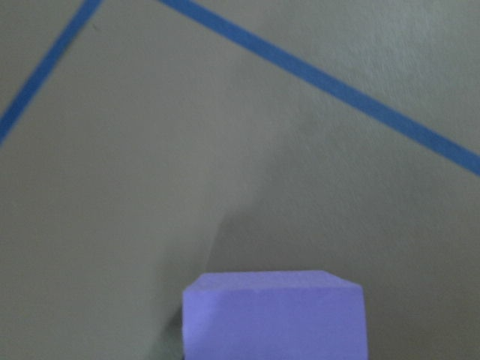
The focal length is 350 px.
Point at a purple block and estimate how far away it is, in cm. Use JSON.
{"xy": [271, 315], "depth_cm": 11.4}
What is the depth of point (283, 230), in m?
0.19
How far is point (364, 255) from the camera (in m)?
0.18
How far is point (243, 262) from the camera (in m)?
0.18
